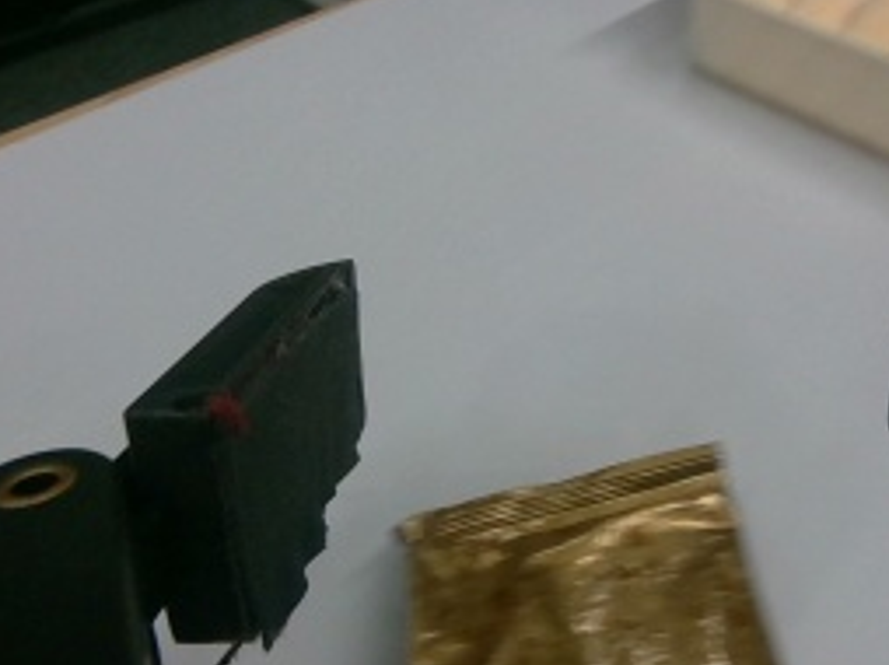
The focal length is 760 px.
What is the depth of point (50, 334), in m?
0.256
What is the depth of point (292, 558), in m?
0.075
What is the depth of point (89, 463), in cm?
6.5
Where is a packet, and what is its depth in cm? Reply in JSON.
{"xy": [579, 575], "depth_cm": 17.9}
